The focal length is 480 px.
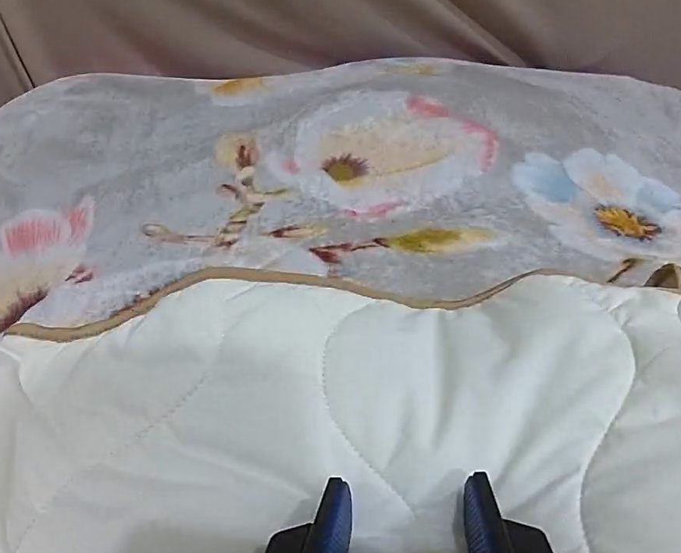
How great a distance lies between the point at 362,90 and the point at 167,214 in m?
0.225

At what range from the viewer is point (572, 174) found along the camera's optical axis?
35.9 centimetres

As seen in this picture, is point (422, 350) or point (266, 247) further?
point (266, 247)

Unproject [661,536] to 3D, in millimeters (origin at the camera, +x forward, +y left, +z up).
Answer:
(87, -79, -62)

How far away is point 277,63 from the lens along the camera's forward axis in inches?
21.32

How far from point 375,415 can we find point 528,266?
17.5 centimetres

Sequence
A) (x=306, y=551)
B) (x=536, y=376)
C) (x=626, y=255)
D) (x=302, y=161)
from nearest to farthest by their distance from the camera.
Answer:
(x=306, y=551) → (x=536, y=376) → (x=626, y=255) → (x=302, y=161)

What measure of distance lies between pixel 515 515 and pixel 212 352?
0.109 metres

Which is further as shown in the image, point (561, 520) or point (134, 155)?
point (134, 155)

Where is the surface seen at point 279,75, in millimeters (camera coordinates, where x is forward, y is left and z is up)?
(548, 78, 246)

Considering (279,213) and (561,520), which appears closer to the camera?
(561,520)

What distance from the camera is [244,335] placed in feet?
0.534

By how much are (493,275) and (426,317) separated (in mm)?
116

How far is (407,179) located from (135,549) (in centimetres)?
31.4

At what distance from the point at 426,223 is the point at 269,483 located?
226 millimetres

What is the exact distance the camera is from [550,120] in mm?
406

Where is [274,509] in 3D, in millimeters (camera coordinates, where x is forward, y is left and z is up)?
(113, 18, -59)

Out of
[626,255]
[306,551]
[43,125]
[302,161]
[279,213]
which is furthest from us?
[43,125]

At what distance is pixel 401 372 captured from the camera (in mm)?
145

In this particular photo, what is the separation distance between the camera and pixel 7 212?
0.364 m

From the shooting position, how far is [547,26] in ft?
1.667

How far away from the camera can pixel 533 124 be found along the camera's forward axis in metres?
0.400

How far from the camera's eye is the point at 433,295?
0.825ft
